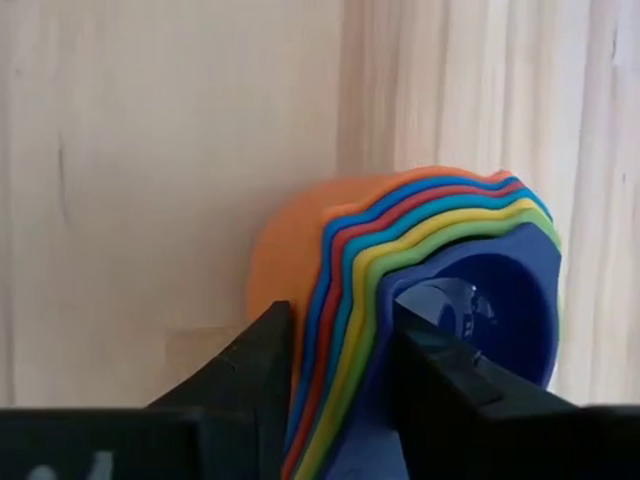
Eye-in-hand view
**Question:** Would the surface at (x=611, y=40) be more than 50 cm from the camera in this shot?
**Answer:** No

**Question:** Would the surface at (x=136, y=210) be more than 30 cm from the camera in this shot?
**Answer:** No

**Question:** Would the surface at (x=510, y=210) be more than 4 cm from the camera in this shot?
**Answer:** Yes

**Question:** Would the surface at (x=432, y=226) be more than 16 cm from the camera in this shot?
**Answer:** No

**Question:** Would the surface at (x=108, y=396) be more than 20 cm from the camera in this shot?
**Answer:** No

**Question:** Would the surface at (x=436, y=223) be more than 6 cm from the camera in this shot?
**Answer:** Yes

